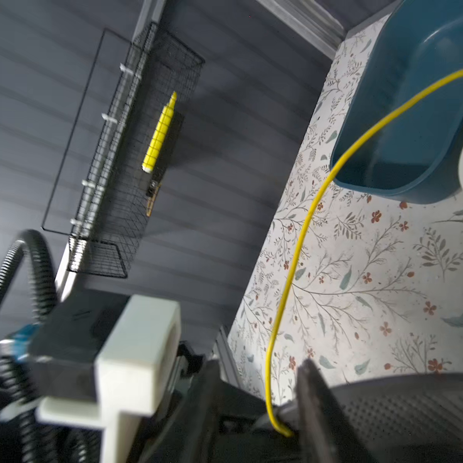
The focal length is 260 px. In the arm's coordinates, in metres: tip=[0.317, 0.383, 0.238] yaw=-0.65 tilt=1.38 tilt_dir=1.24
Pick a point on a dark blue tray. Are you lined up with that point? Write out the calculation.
Dark blue tray: pixel (437, 36)
Going straight down, the gripper lands at: (357, 390)
Offset right in the picture: about 0.132 m
Offset up in the picture: about 0.374 m
Picture right, in the arm's axes = (cos(yaw), sin(yaw)) = (cos(-0.65), sin(-0.65)) = (0.796, -0.605)
Picture up, in the arm's axes = (-sin(yaw), cos(yaw)) = (0.605, 0.796)
Move = offset right * picture right + offset up * picture up = 0.132 * (0.796, -0.605) + 0.374 * (0.605, 0.796) = (0.331, 0.218) m
Goal = tip + move = (0.317, 0.383) + (0.331, 0.218) = (0.648, 0.601) m
Distance to move = sqrt(0.331^2 + 0.218^2) = 0.396 m
Lined up (within 0.02 m)? 0.396 >= 0.02, so no
